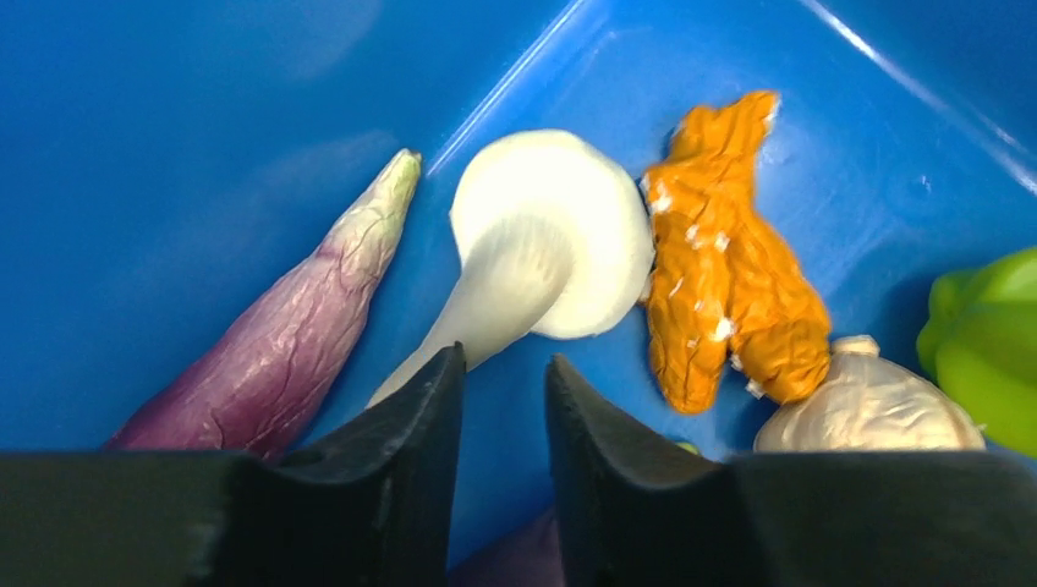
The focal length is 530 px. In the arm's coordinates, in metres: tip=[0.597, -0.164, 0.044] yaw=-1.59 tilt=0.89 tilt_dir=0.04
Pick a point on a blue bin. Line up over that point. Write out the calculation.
Blue bin: at (207, 116)
Spot straight below the gripper: (509, 357)
Offset right in the image ≈ -0.052 m
Offset up in the image ≈ 0.054 m
Image right, in the arm's axes = (cos(yaw), sin(yaw)) = (cos(-1.59), sin(-1.59)) = (-0.019, -1.000)
Image up, in the arm's axes = (-sin(yaw), cos(yaw)) = (1.000, -0.019)
Move = offset right × image right + offset up × image up = -0.052 × (-0.019, -1.000) + 0.054 × (1.000, -0.019) = (0.055, 0.051) m
Target = tip + move = (0.597, -0.164) + (0.055, 0.051) = (0.652, -0.113) m
Length of the move = √(0.055² + 0.051²) = 0.075 m
Already lined up (within 0.02 m)? 0.075 ≥ 0.02, so no
